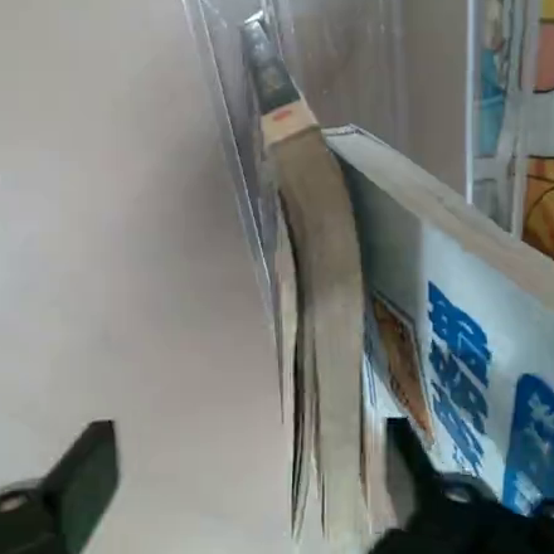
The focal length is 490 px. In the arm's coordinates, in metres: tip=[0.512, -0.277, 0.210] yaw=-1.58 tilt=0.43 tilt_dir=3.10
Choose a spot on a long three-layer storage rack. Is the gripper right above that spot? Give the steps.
Long three-layer storage rack: pixel (242, 113)
Spot straight below the gripper: (273, 178)
Error right in the image: about -0.019 m
Error up in the image: about 0.043 m
Image right, in the arm's axes = (cos(yaw), sin(yaw)) = (cos(-1.58), sin(-1.58)) = (-0.009, -1.000)
Image up, in the arm's axes = (-sin(yaw), cos(yaw)) = (1.000, -0.009)
Move = error right * image right + error up * image up = -0.019 * (-0.009, -1.000) + 0.043 * (1.000, -0.009) = (0.043, 0.019) m
Goal = tip + move = (0.512, -0.277) + (0.043, 0.019) = (0.555, -0.258) m
Length of the move = sqrt(0.043^2 + 0.019^2) = 0.047 m
Lined up (within 0.02 m)? 0.047 >= 0.02, so no
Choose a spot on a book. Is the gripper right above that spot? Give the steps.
Book: pixel (319, 365)
Spot straight below the gripper: (273, 178)
Error right in the image: about 0.020 m
Error up in the image: about 0.018 m (as if seen from straight overhead; perspective puts the point's pixel below the landing spot)
Image right, in the arm's axes = (cos(yaw), sin(yaw)) = (cos(-1.58), sin(-1.58)) = (-0.009, -1.000)
Image up, in the arm's axes = (-sin(yaw), cos(yaw)) = (1.000, -0.009)
Move = error right * image right + error up * image up = 0.020 * (-0.009, -1.000) + 0.018 * (1.000, -0.009) = (0.018, -0.020) m
Goal = tip + move = (0.512, -0.277) + (0.018, -0.020) = (0.530, -0.297) m
Length of the move = sqrt(0.018^2 + (-0.020)^2) = 0.027 m
Lined up (within 0.02 m)? 0.027 >= 0.02, so no
